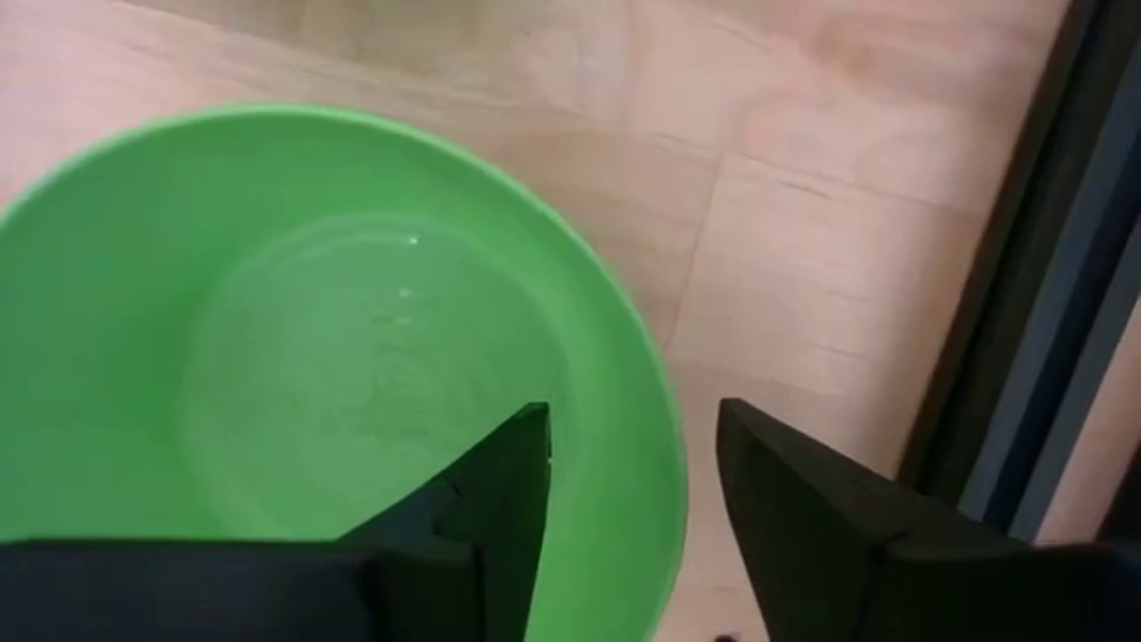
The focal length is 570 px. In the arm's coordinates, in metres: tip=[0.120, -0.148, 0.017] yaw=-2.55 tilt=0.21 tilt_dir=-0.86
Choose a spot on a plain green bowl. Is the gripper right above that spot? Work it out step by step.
Plain green bowl: pixel (298, 295)
Spot straight below the gripper: (621, 389)
Gap right in the picture ~ -0.079 m
Gap up in the picture ~ 0.021 m
Picture right, in the arm's axes = (cos(yaw), sin(yaw)) = (cos(-2.55), sin(-2.55)) = (-0.830, -0.558)
Picture up, in the arm's axes = (-sin(yaw), cos(yaw)) = (0.558, -0.830)
Move = gap right * picture right + gap up * picture up = -0.079 * (-0.830, -0.558) + 0.021 * (0.558, -0.830) = (0.077, 0.027) m
Target = tip + move = (0.120, -0.148) + (0.077, 0.027) = (0.197, -0.121) m
Length of the move = sqrt(0.077**2 + 0.027**2) = 0.082 m
Lined up (within 0.02 m)? 0.082 >= 0.02, so no
